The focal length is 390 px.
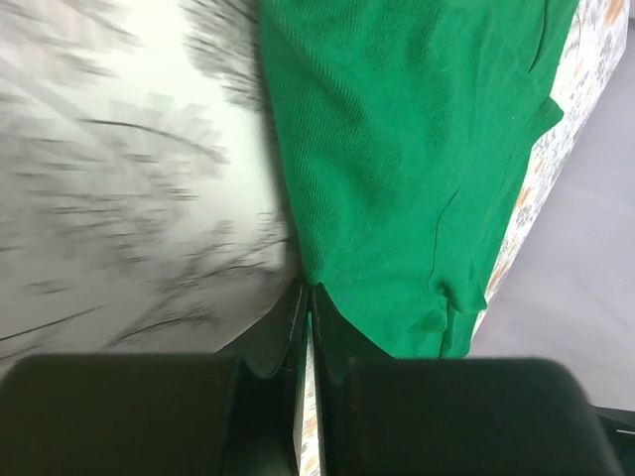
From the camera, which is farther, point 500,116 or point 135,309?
point 500,116

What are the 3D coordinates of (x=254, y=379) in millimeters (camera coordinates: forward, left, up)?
(41, 6, -14)

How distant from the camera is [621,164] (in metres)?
0.581

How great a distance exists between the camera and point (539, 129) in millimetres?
311

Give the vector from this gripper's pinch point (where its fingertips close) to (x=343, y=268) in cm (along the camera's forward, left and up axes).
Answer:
(0.2, -1.5, 0.8)

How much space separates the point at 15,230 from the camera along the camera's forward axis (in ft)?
0.220

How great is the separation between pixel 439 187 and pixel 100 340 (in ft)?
0.517

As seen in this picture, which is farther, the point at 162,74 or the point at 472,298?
the point at 472,298

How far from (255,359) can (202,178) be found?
44 mm

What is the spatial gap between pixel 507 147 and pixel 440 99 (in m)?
0.140

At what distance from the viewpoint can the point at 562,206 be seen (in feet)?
2.062

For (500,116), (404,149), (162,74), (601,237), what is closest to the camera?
(162,74)

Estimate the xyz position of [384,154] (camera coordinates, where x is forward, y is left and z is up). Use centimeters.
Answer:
(13.5, -2.6, 3.0)

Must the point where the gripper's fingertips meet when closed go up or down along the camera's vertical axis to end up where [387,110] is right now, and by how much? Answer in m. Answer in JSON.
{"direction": "up", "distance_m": 0.062}

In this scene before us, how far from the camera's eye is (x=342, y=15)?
99mm

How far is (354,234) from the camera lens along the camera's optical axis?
146mm

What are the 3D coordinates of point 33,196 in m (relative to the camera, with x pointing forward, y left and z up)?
(0.067, 0.048, 0.008)

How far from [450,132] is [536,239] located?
0.584 m

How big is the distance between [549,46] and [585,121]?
46.1 cm

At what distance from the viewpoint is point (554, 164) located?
0.509 metres

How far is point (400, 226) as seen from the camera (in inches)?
6.79

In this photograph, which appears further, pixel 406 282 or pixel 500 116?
pixel 500 116

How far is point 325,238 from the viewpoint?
5.14 inches

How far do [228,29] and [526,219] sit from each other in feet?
1.752

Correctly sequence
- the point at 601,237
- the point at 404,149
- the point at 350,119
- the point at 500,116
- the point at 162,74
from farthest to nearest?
the point at 601,237
the point at 500,116
the point at 404,149
the point at 350,119
the point at 162,74

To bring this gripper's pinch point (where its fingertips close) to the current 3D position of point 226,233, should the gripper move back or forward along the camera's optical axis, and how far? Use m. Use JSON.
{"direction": "back", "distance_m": 0.043}

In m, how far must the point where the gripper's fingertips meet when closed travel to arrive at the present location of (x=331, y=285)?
0.010
